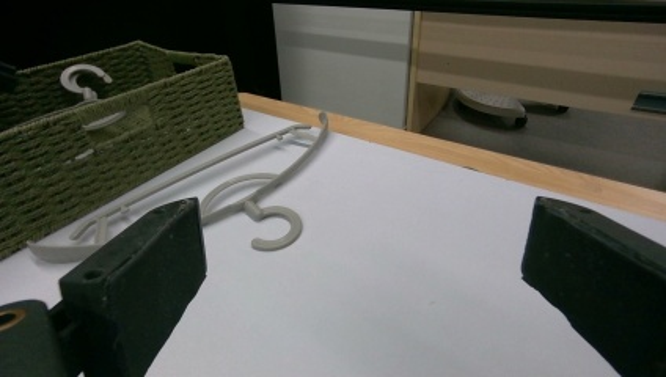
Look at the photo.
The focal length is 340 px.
At which pixel can you see a wooden strip, and how far away, in cm? Return JSON. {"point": [473, 157], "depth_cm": 49.7}
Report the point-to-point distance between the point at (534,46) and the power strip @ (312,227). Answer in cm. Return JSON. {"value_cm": null}
